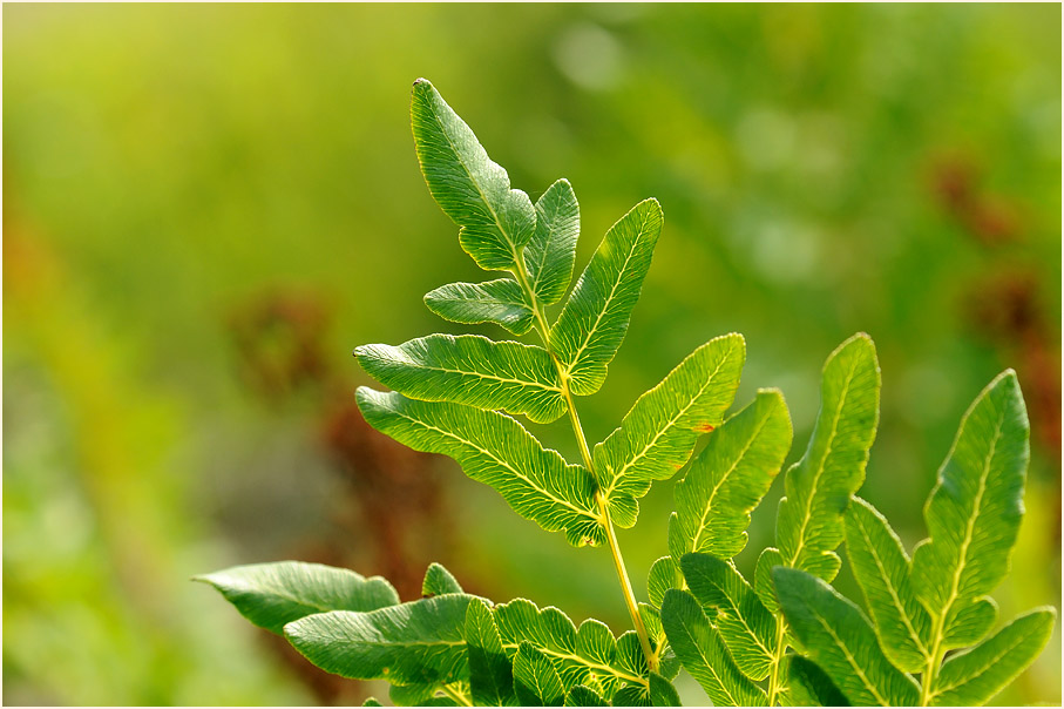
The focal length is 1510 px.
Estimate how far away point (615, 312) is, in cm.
24.8
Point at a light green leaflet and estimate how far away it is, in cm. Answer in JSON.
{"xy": [974, 515], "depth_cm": 22.0}
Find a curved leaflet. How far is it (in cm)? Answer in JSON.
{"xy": [493, 459], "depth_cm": 25.3}
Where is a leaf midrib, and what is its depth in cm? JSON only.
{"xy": [822, 464], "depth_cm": 23.2}
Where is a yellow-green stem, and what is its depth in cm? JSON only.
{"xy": [591, 468], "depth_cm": 25.6}
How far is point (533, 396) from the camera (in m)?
0.256
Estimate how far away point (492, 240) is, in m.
0.247
